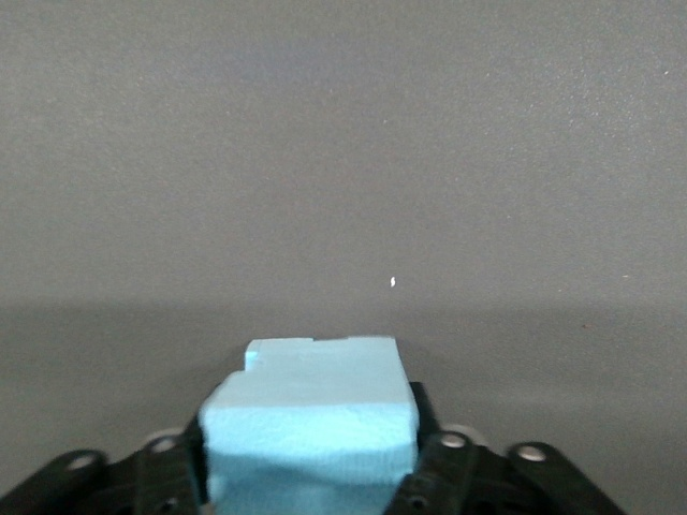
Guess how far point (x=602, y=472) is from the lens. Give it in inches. Roughly 7.0 inches
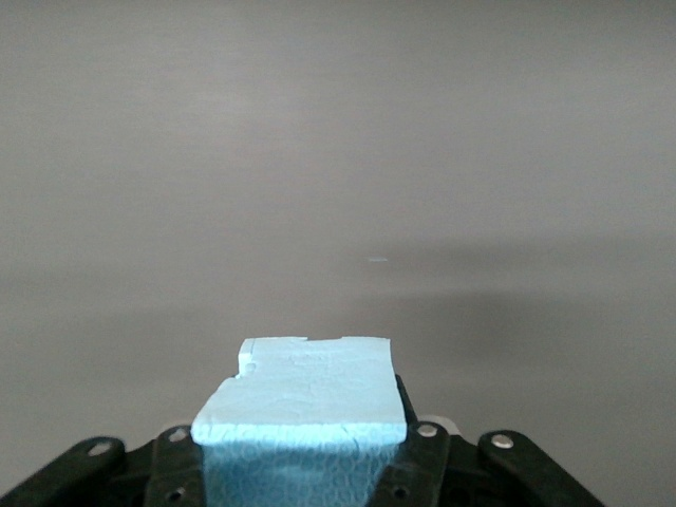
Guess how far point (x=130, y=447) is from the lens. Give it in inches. Roughly 18.1 inches
